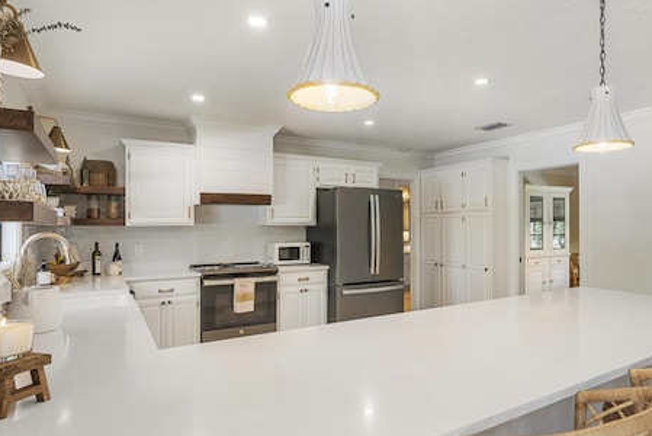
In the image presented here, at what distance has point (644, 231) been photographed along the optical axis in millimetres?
3655

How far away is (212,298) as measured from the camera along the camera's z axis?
4.05 metres

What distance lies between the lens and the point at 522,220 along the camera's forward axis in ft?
16.3

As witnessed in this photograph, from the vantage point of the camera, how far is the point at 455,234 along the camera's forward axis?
528cm

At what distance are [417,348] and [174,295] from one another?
296 cm

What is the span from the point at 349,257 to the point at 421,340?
2889mm

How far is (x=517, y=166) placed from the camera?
15.9 ft

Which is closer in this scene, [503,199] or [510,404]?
[510,404]

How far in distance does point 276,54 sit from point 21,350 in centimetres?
211

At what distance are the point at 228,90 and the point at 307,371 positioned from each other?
2651mm

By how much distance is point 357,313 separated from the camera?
4.52m

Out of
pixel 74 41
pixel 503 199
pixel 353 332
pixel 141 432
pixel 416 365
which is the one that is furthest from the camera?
pixel 503 199

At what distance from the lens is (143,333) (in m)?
1.90

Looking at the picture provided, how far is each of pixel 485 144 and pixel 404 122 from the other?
4.81ft

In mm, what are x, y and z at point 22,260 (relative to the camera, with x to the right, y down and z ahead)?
(-1412, 207, 2208)

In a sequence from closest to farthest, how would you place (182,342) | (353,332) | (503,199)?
(353,332)
(182,342)
(503,199)

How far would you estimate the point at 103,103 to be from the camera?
3.92 meters

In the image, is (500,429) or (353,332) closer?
(500,429)

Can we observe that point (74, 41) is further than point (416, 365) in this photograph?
Yes

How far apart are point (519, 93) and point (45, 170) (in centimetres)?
322

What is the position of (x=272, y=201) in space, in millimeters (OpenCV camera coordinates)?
(-539, -164, 4641)

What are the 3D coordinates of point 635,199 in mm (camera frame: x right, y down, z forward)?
(2786, -163, 3729)

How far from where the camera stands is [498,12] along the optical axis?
6.94ft
